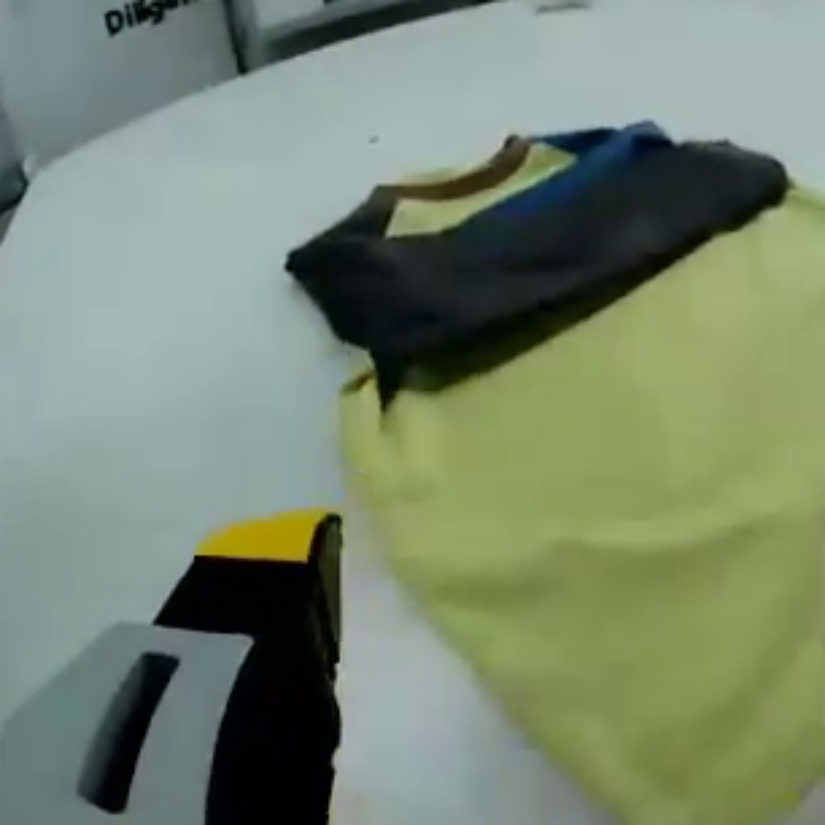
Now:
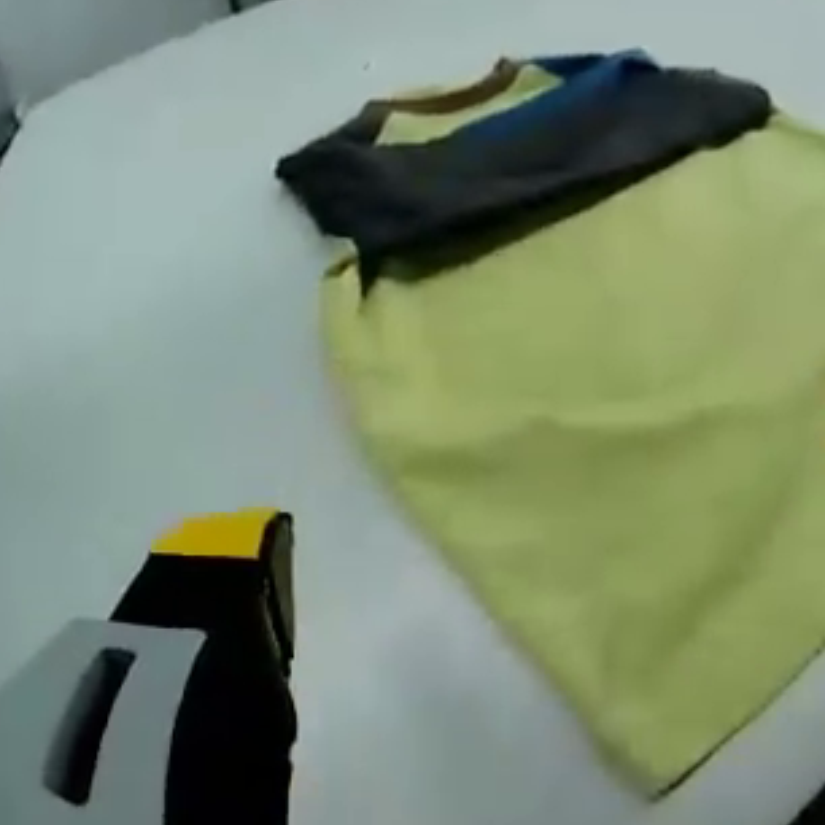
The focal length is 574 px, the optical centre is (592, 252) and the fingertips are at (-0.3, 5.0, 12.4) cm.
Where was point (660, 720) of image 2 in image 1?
[692, 823]
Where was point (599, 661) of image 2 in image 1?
[633, 774]
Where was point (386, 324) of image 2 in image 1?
[409, 440]
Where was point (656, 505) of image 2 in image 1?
[684, 625]
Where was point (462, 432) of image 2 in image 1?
[491, 555]
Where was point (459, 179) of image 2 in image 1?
[476, 276]
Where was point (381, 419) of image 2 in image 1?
[409, 543]
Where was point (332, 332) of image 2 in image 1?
[353, 450]
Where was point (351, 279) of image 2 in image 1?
[370, 393]
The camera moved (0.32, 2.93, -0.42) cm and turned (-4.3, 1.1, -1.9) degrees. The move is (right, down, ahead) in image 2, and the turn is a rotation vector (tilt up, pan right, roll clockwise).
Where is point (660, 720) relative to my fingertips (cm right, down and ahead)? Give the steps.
Same point in image 1: (692, 823)
Lens distortion: too large to triangulate
Depth ≈ 11.7 cm
Right of the camera ≈ 1.8 cm
Down from the camera ≈ 12.8 cm
From the fingertips = (right, down, depth) - fingertips = (1.8, 12.8, 11.7) - (-0.3, 5.0, 12.4) = (2.1, 7.8, -0.7) cm
Between the fingers? no
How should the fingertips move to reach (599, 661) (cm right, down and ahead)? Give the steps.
Same point in image 1: (633, 774)
Lens distortion: too large to triangulate
Depth ≈ 13.2 cm
Right of the camera ≈ 0.2 cm
Down from the camera ≈ 11.6 cm
From the fingertips = (right, down, depth) - fingertips = (0.2, 11.6, 13.2) - (-0.3, 5.0, 12.4) = (0.5, 6.6, 0.8) cm
Between the fingers? no
